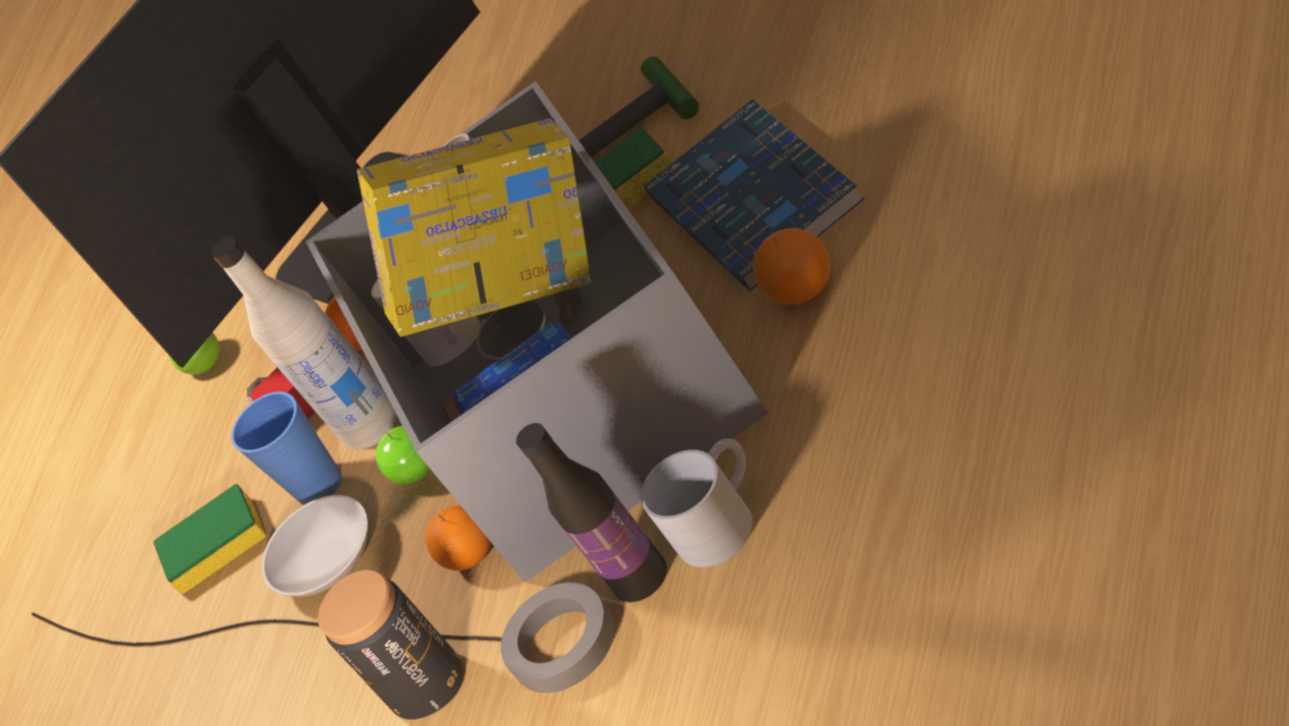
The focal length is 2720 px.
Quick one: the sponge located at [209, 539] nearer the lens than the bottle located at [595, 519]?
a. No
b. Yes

a

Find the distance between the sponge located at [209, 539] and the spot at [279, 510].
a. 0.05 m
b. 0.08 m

b

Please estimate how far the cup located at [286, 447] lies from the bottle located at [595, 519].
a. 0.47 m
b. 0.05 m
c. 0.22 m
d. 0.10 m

a

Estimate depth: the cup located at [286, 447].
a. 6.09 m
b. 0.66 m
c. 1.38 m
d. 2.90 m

d

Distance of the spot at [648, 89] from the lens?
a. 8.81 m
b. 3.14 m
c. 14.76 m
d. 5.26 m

b

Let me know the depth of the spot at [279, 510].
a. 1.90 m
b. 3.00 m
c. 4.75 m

b

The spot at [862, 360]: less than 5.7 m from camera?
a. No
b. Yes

b

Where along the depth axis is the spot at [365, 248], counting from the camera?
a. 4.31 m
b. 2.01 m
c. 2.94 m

c

